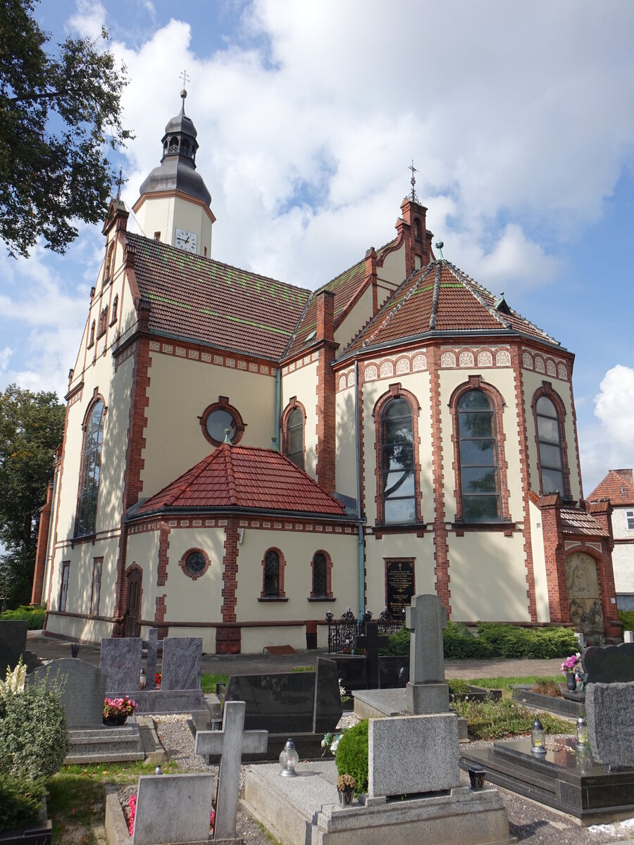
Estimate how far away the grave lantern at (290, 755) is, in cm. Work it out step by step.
Endpoints: (289, 738), (289, 777)
Physical span ≈ 39.8 cm
Span in pixels = 777 − 738 = 39 px
Focal length ≈ 640 px
Distance from the camera = focal length × physical span / span in pixels = 640 × 39.8 / 39 = 653.1 cm
